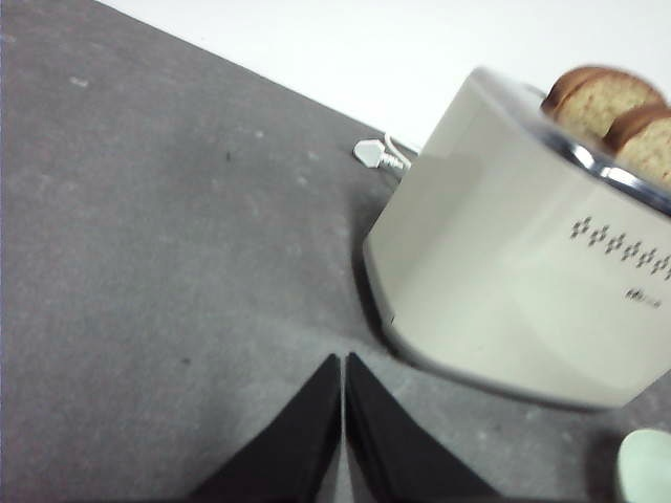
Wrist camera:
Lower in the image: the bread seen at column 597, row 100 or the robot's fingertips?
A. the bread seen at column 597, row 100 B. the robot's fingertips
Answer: B
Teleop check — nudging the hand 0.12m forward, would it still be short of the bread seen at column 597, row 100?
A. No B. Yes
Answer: B
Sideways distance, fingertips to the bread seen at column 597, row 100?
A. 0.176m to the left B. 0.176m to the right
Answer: B
